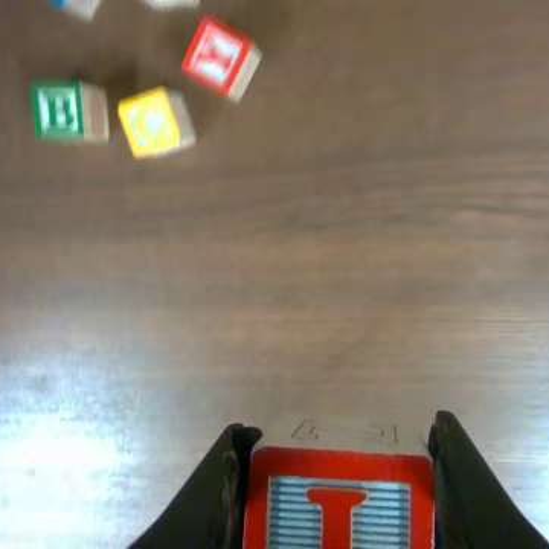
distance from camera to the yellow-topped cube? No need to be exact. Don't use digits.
twenty-eight centimetres
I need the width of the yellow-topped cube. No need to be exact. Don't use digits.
four centimetres
